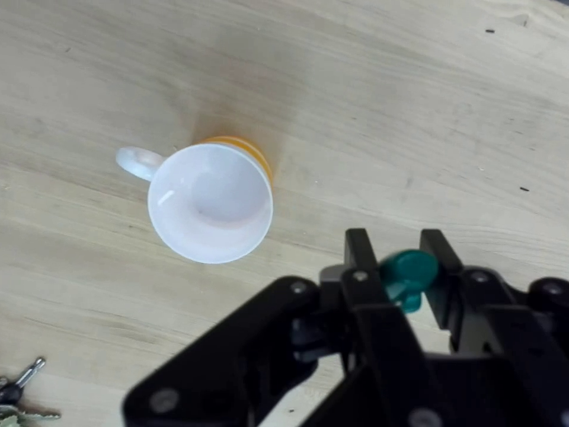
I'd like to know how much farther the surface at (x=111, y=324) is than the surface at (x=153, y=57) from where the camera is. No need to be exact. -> 57 millimetres.
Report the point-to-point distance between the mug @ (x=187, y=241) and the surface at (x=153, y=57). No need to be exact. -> 136 millimetres.
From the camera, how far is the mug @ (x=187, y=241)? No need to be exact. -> 281 millimetres.
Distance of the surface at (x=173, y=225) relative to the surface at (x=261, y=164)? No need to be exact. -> 69 millimetres.
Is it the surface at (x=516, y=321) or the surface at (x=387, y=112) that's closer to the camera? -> The surface at (x=516, y=321).
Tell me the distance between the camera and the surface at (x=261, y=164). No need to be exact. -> 292 millimetres.
